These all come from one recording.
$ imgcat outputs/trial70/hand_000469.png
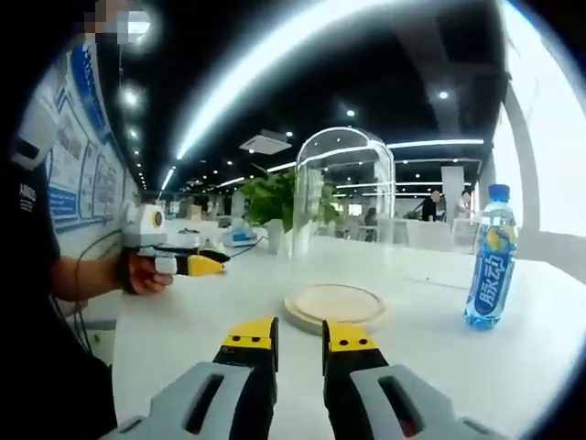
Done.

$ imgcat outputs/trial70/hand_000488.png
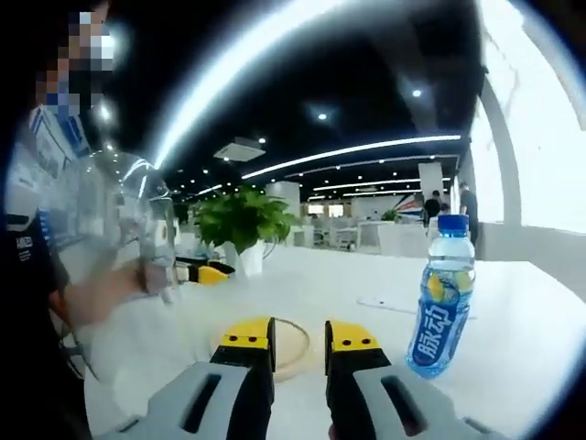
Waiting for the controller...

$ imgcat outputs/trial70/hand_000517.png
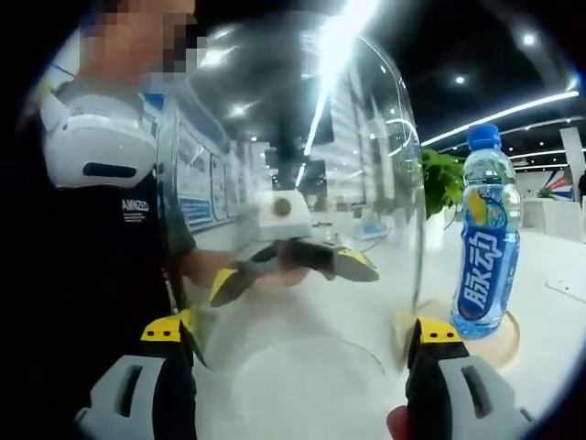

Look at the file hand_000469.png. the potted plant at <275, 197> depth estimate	586 millimetres
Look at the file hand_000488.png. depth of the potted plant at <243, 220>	588 millimetres
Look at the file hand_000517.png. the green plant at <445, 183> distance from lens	394 millimetres
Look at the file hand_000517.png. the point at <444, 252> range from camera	441 millimetres
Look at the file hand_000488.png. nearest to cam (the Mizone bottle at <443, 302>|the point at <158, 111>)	The Mizone bottle at <443, 302>
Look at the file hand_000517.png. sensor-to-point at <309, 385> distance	125 millimetres
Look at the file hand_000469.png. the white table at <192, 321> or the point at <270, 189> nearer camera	The white table at <192, 321>
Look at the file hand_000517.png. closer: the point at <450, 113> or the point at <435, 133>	The point at <450, 113>
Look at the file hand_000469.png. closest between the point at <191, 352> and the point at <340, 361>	The point at <340, 361>
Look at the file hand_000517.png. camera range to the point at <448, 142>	3473 millimetres
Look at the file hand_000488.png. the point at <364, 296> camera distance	457 millimetres
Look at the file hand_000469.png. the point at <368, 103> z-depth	2503 millimetres
